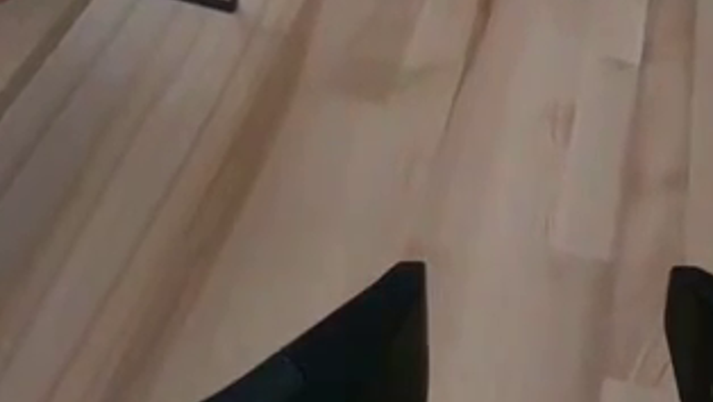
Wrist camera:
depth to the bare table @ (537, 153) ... 53.2 centimeters.
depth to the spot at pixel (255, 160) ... 53.2 centimeters.
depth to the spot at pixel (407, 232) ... 49.8 centimeters.
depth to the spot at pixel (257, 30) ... 59.7 centimeters.
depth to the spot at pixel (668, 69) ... 57.7 centimeters.
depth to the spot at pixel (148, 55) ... 58.4 centimeters.
